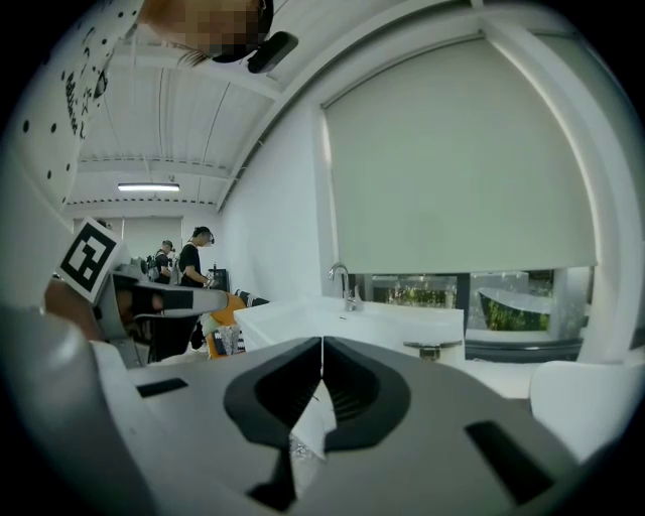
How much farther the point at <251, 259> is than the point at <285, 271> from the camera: 0.57 m.
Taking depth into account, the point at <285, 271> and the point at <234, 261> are 1.77 m apart.
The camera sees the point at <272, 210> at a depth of 1.38 m.
